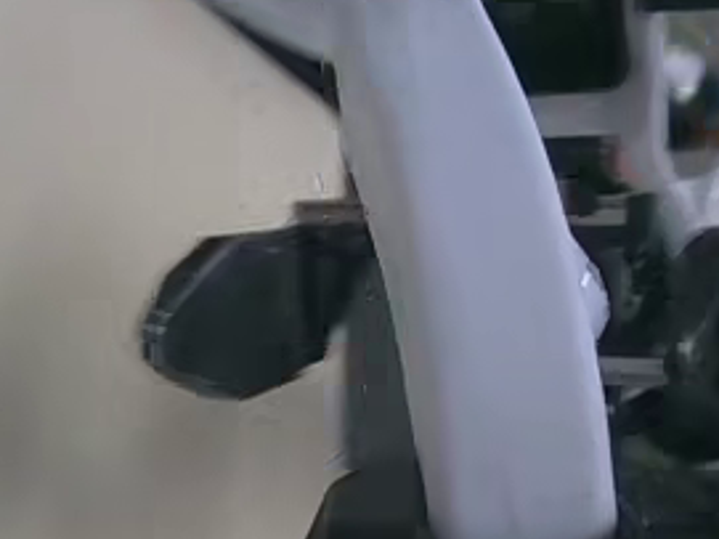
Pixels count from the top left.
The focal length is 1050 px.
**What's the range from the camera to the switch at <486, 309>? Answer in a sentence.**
The switch at <486, 309> is at a depth of 7.8 cm.

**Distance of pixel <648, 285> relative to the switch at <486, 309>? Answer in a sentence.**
The distance separating the switch at <486, 309> and pixel <648, 285> is roughly 13.9 cm.

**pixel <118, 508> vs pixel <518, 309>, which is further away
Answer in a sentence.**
Of pixel <118, 508> and pixel <518, 309>, the more distant from the viewpoint is pixel <118, 508>.

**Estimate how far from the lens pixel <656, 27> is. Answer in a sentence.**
The distance from the camera to pixel <656, 27> comes out to 21.2 cm.

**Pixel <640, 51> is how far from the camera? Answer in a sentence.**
Pixel <640, 51> has a depth from the camera of 21.0 cm.

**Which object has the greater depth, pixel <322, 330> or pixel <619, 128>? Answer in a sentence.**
When pixel <322, 330> and pixel <619, 128> are compared by camera distance, the farther is pixel <619, 128>.

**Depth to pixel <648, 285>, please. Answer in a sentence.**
The camera depth at pixel <648, 285> is 20.8 cm.

